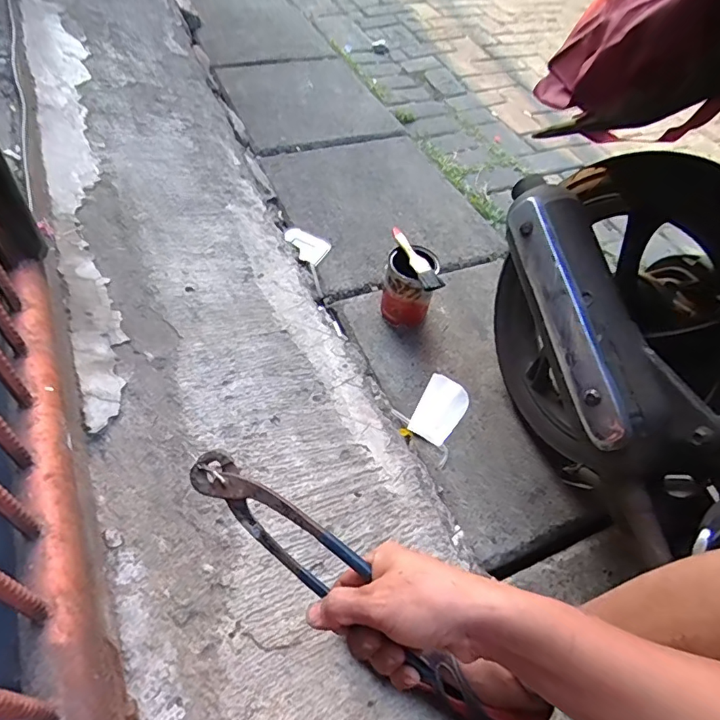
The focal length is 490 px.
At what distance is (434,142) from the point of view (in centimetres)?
151.3

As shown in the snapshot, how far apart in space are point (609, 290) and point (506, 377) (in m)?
0.322

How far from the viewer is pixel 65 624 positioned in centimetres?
33.1

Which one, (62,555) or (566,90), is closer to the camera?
(62,555)

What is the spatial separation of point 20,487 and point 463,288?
0.887m

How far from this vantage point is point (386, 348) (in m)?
0.959

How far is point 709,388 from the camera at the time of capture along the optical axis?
0.670m

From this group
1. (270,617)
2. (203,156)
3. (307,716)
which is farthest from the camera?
(203,156)

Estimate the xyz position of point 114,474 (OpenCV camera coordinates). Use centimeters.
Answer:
(-28.4, 13.3, 57.3)

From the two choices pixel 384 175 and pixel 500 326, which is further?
pixel 384 175

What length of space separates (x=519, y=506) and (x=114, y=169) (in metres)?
1.010

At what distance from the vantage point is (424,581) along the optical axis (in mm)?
315

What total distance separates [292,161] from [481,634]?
4.366 feet

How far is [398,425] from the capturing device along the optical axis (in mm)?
865

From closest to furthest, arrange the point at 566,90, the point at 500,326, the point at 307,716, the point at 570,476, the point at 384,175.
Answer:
the point at 307,716 < the point at 566,90 < the point at 570,476 < the point at 500,326 < the point at 384,175

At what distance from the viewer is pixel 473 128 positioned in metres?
1.599

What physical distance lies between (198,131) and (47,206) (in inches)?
21.31

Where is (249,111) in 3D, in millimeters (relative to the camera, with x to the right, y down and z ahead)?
(-345, -778, 1549)

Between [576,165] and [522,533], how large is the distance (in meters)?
1.213

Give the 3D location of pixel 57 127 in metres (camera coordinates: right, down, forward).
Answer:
(-0.633, -0.487, 1.035)

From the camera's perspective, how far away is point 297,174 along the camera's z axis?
1342mm

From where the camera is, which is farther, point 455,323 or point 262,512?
point 455,323

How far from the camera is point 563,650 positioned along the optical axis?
291mm
